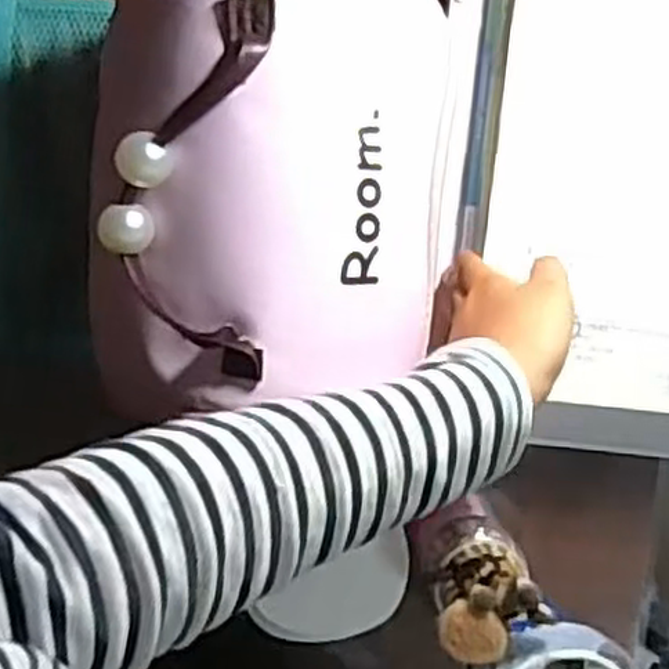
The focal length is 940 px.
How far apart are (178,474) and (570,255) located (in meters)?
0.291

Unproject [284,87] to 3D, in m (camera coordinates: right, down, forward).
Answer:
(-0.021, -0.109, 0.413)

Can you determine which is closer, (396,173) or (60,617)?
(60,617)

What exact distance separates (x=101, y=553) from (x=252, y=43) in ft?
0.711

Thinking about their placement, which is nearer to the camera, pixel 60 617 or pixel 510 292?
pixel 60 617

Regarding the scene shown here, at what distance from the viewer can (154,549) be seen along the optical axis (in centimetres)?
32.6

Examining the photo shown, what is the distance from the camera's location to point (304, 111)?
41.9 cm

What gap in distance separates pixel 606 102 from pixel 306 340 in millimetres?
242

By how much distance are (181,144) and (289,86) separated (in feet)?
0.177

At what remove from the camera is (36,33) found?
575 mm

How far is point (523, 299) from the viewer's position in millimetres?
449

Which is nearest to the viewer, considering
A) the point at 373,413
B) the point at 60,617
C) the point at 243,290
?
the point at 60,617

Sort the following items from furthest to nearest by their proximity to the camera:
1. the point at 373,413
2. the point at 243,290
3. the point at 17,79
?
the point at 17,79, the point at 243,290, the point at 373,413

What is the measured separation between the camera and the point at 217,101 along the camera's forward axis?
16.28 inches

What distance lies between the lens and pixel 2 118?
1.903 feet

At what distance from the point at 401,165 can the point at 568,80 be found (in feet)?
0.462

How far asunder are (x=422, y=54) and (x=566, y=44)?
0.111 m

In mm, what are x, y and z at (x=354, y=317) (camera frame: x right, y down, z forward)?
(11, -9, 446)

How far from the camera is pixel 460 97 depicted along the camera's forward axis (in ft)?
1.867

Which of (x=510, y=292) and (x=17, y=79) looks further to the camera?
(x=17, y=79)

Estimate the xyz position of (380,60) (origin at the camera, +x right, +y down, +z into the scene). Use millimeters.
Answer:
(23, -132, 443)

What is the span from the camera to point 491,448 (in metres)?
0.409

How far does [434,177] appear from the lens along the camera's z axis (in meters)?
0.488
